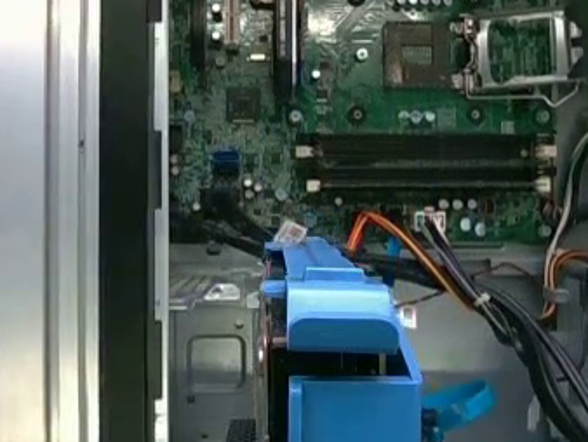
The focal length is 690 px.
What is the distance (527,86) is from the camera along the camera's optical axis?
42.3 cm

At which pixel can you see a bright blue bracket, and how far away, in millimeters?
(340, 416), 109 millimeters

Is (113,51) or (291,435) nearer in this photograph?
(291,435)

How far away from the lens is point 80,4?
0.446m

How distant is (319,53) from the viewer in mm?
432

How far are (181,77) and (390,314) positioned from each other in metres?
0.340

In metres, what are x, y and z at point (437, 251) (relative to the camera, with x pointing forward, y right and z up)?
(0.392, 0.080, -0.017)

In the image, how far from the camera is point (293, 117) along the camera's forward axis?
0.429 meters

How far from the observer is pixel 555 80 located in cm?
41.5

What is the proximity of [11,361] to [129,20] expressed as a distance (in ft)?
0.886

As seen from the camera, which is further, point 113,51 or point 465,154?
point 465,154

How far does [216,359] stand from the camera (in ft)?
1.460

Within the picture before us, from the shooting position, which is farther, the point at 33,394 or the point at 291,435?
the point at 33,394

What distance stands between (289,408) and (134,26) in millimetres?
204

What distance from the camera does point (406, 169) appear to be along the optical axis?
42.6 centimetres

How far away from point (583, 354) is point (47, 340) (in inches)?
12.64

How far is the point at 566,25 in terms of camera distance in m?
0.413

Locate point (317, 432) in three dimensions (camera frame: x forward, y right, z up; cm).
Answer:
(10.9, 0.4, -3.3)
